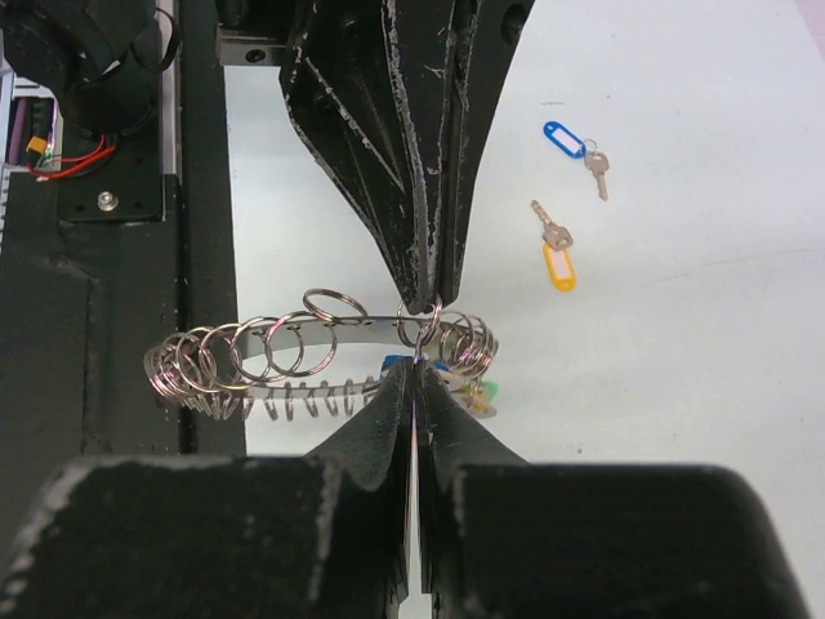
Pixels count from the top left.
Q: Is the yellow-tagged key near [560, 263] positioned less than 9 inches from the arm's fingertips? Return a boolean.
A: false
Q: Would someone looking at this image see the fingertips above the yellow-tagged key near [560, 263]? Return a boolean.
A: false
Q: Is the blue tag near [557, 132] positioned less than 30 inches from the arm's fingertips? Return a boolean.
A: true
